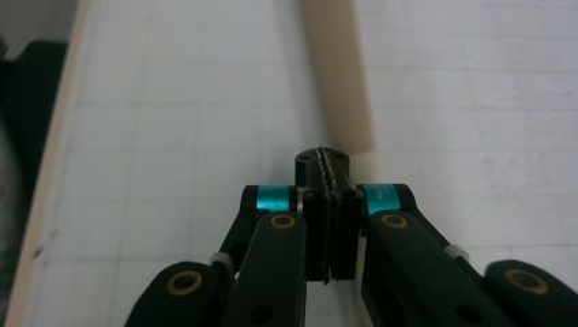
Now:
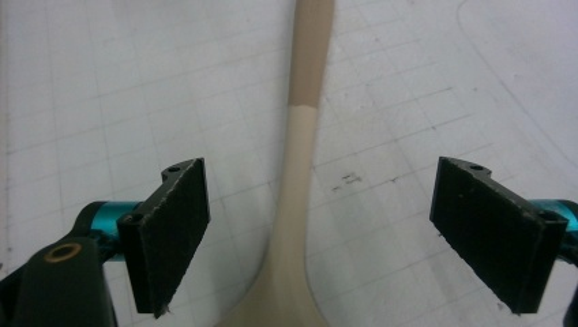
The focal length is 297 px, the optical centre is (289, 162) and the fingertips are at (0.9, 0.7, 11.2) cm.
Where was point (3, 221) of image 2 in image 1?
[53, 196]
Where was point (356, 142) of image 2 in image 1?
[514, 231]
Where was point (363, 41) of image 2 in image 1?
[548, 90]
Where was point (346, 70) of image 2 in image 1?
[519, 124]
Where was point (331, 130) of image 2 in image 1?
[485, 203]
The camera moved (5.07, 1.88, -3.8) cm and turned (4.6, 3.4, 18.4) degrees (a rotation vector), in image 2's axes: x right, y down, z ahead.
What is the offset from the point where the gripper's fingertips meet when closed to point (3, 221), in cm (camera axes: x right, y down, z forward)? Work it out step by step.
In image 1: (53, 196)
Lens distortion: small
Corrected for the turn = (53, 196) rotated by (-4.6, -3.4, -18.4) degrees = (46, 304)
Parallax in y = 304 − 221 = 83 px
Pixels from centre = 304 − 162 = 142 px
Depth = (focal length × move down − pixels from centre × move ahead) / parallax = (297 × 1.88 − 142 × (-3.8)) / 83 = (558.36 − (-539.6)) / 83 = 1097.96 / 83 = 13.2 cm
Right of the camera = (x − centre x) × depth / focal length = (3 − 289) × 13.2 / 297 = -12.7 cm
Down from the camera = (y − centre y) × depth / focal length = (221 − 162) × 13.2 / 297 = 2.6 cm
Offset = (right, down, depth) − fingertips = (-12.7, 2.6, 13.2) − (0.9, 0.7, 11.2) = (-13.6, 1.9, 2.0) cm
Between the fingers? no
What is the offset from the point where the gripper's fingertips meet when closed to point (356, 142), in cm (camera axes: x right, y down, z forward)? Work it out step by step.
In image 1: (514, 231)
Lens distortion: small
Corrected for the turn = (514, 231) rotated by (-4.6, -3.4, -18.4) degrees = (503, 182)
Parallax in x = 503 − 356 = 147 px
Pixels from centre = 503 − 289 = 214 px
Depth = (focal length × move right − pixels from centre × move ahead) / parallax = (297 × 5.07 − 214 × (-3.8)) / 147 = (1505.79 − (-813.2)) / 147 = 2318.99 / 147 = 15.8 cm
Right of the camera = (x − centre x) × depth / focal length = (356 − 289) × 15.8 / 297 = 3.6 cm
Down from the camera = (y − centre y) × depth / focal length = (142 − 162) × 15.8 / 297 = -1.1 cm
Offset = (right, down, depth) − fingertips = (3.6, -1.1, 15.8) − (0.9, 0.7, 11.2) = (2.7, -1.8, 4.6) cm
Between the fingers? no
